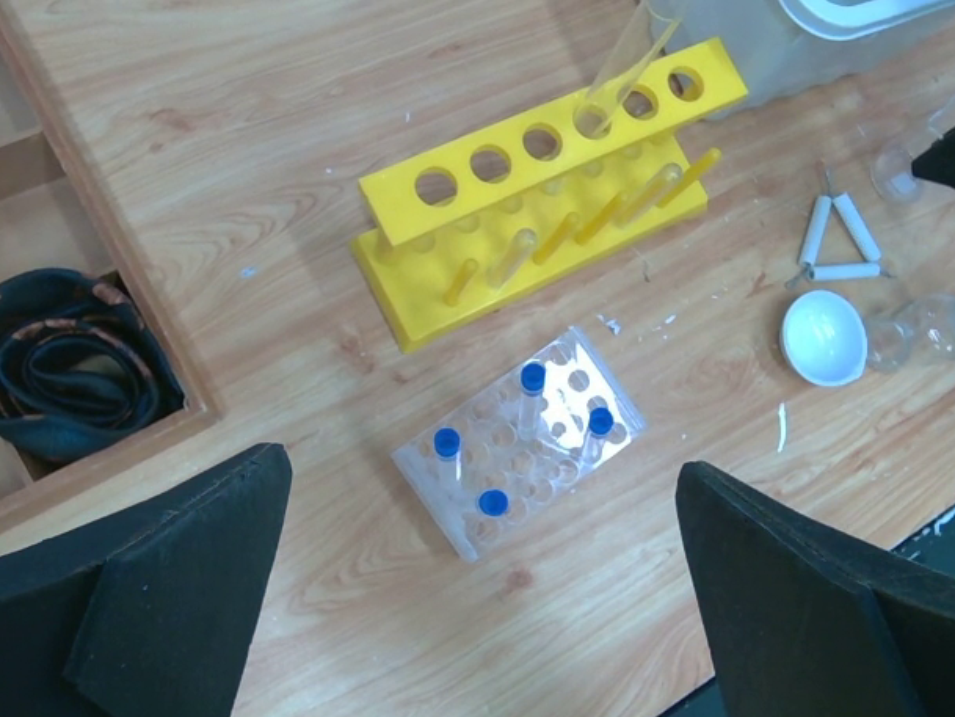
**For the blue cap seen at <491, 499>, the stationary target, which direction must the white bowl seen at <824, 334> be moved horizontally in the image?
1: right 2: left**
2

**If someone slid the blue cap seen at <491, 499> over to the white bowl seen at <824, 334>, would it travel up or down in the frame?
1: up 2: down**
1

